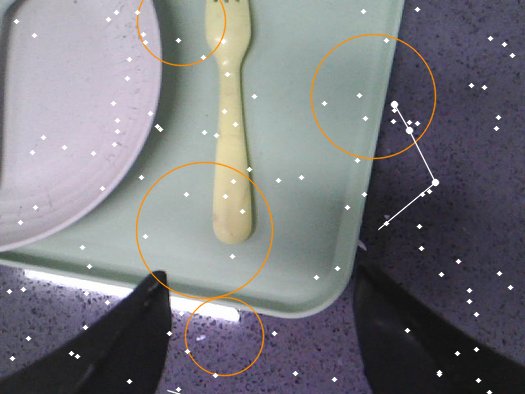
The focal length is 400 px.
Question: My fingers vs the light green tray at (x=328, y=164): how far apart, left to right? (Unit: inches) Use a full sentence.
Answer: Measured left/right from the fingertips, the light green tray at (x=328, y=164) sits 1.4 in to the right.

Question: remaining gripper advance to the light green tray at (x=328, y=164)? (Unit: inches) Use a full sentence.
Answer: Along the gripper's pointing direction, the light green tray at (x=328, y=164) lies ahead of the fingertips by 5.1 in.

